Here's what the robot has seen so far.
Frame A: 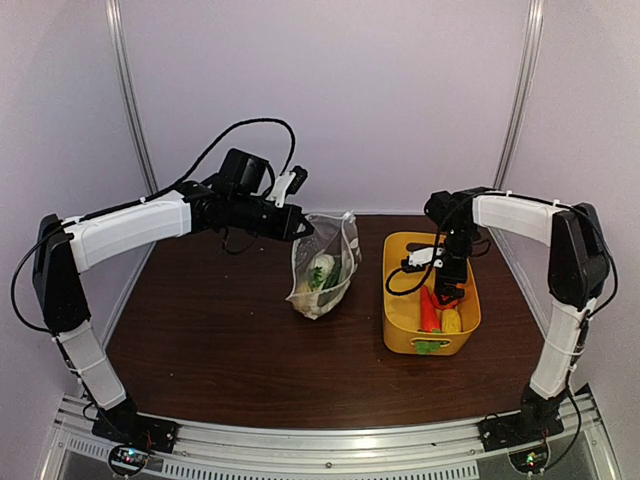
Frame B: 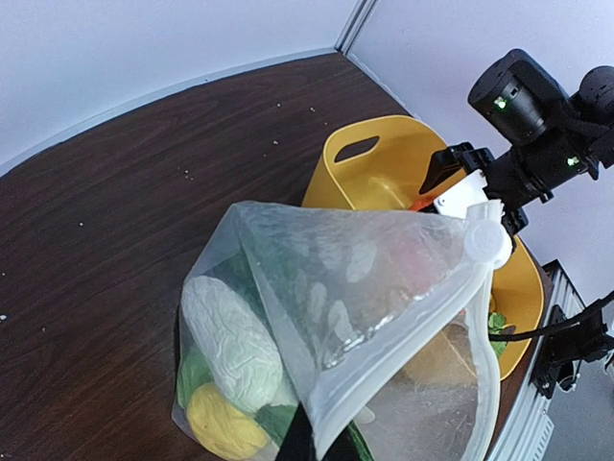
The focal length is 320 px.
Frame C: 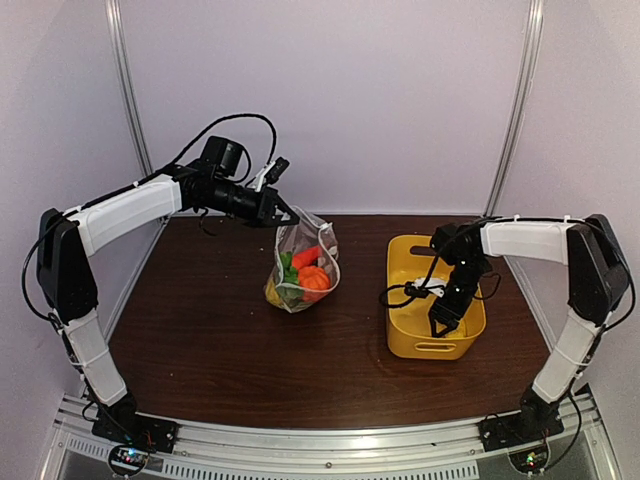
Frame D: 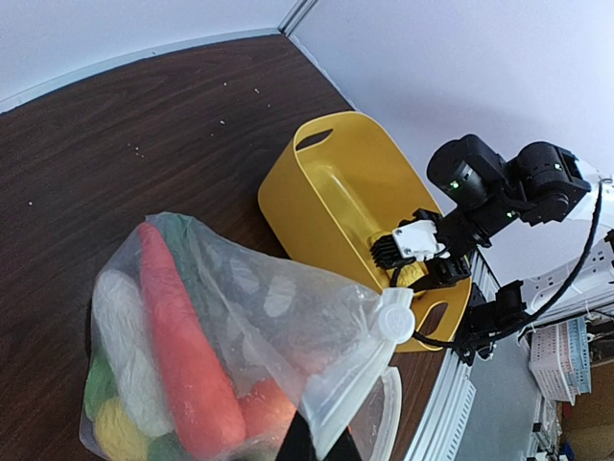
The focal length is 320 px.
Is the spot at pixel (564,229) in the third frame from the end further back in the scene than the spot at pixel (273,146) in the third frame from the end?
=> yes
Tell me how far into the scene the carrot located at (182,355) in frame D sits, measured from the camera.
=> approx. 17 centimetres
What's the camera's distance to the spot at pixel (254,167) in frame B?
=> approx. 41 centimetres
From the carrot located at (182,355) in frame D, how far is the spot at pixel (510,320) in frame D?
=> approx. 57 centimetres
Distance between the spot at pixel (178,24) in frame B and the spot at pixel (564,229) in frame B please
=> approx. 80 centimetres
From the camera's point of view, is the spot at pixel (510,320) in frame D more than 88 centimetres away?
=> no
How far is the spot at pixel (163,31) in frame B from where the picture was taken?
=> approx. 34 centimetres
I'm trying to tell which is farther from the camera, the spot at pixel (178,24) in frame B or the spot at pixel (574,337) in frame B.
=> the spot at pixel (574,337) in frame B
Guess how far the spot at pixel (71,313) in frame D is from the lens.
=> approx. 24 centimetres
